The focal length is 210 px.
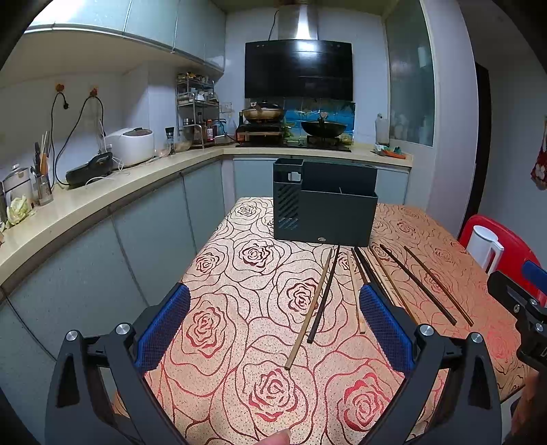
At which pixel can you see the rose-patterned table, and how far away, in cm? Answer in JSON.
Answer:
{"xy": [239, 274], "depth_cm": 35.3}

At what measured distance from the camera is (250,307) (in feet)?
0.93

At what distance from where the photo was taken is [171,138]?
1.13 meters

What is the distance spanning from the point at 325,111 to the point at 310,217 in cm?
146.0

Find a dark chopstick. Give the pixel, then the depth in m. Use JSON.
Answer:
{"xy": [324, 299], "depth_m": 0.289}

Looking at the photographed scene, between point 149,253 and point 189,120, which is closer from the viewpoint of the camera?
point 149,253

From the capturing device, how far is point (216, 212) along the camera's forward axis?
4.250 feet

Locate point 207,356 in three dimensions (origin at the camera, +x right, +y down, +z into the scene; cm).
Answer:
(-7.7, 15.3, 20.7)

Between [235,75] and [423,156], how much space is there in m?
1.58

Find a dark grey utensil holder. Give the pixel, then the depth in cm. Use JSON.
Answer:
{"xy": [325, 209], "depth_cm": 40.3}

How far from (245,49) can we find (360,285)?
1.82 meters

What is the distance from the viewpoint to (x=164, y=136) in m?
1.16

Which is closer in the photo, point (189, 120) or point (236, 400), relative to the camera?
point (236, 400)

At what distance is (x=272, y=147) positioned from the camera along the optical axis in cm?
122.3

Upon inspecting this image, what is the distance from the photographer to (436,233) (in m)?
0.47

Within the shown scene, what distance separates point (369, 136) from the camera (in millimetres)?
1520

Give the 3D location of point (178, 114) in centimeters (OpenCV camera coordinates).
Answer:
(-68.9, -82.1, 127.1)

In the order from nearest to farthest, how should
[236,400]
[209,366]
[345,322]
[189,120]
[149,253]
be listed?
[236,400]
[209,366]
[345,322]
[149,253]
[189,120]

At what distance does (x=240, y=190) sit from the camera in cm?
135.1

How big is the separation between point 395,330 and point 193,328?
9.96 inches

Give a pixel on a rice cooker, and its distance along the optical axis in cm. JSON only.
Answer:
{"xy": [132, 145], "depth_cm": 83.9}

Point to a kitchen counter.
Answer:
(85, 205)
